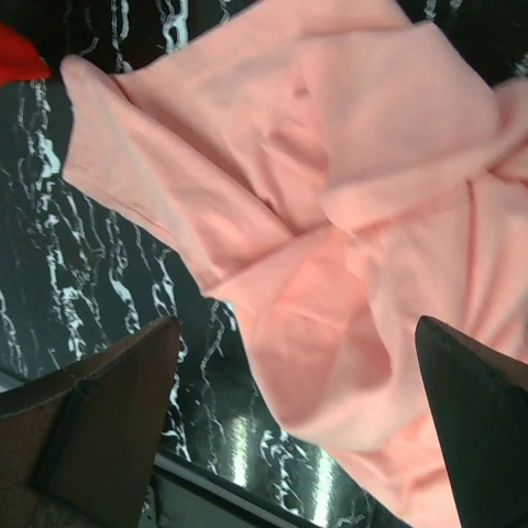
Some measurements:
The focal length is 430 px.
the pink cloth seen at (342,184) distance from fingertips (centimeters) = 10.7
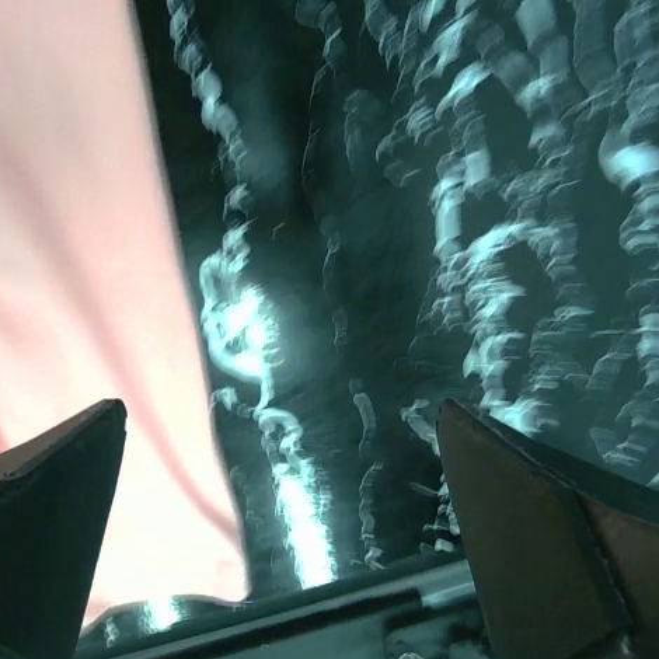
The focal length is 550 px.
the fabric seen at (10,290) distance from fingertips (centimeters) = 16.1
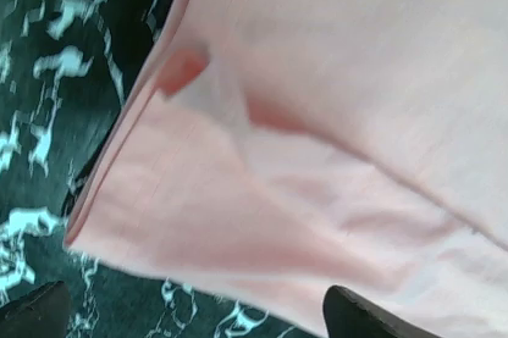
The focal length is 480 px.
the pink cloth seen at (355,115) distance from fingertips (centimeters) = 15.1
